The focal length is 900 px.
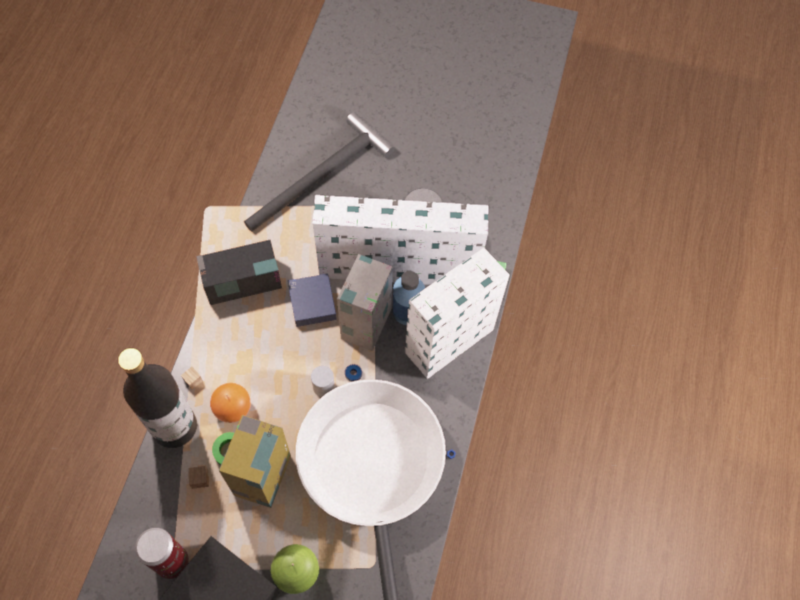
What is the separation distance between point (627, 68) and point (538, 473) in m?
1.252

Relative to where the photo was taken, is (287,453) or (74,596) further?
(74,596)

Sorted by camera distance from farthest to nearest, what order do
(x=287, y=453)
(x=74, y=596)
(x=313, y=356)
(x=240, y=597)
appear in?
1. (x=74, y=596)
2. (x=313, y=356)
3. (x=287, y=453)
4. (x=240, y=597)

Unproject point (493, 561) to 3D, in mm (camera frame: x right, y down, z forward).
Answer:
(210, 587, 2031)

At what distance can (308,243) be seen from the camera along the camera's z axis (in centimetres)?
166.2

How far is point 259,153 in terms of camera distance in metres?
2.486

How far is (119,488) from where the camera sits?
208.1 cm

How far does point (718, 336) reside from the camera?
2.283 metres

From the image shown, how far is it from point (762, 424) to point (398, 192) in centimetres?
111.7

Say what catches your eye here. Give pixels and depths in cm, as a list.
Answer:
- cube (191, 377): 151.9 cm
- box (239, 272): 155.2 cm

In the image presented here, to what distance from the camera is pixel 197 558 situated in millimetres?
1363

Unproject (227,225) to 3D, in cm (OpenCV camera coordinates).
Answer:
(-31.9, -13.8, 167.4)

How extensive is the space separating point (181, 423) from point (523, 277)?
116.2cm

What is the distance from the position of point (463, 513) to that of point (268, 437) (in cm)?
85.8

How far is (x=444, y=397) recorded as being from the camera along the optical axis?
1540 millimetres

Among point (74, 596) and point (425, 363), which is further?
point (74, 596)

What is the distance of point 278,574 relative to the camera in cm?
135.1

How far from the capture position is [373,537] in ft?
4.712
